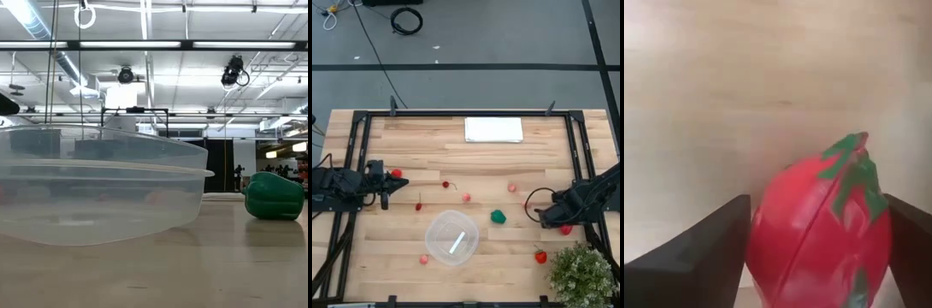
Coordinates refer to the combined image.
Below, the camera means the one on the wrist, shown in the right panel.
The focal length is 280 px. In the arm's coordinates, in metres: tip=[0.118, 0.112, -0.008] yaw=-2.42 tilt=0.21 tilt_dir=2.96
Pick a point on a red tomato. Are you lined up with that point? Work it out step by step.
Red tomato: at (819, 233)
Where the gripper would land: (816, 202)
Error right in the image: about -0.006 m
Error up in the image: about 0.015 m, after correcting for the viewing angle (in raw pixels, the point is below the landing spot)
Image right, in the arm's axes = (cos(yaw), sin(yaw)) = (cos(-2.42), sin(-2.42)) = (-0.751, -0.661)
Image up, in the arm's axes = (-sin(yaw), cos(yaw)) = (0.661, -0.751)
Move = error right * image right + error up * image up = -0.006 * (-0.751, -0.661) + 0.015 * (0.661, -0.751) = (0.014, -0.007) m
New position = tip + move = (0.118, 0.112) + (0.014, -0.007) = (0.132, 0.105) m
Distance to move = sqrt(0.014^2 + (-0.007)^2) = 0.016 m
Lined up (within 0.02 m)? 0.016 < 0.02, so yes
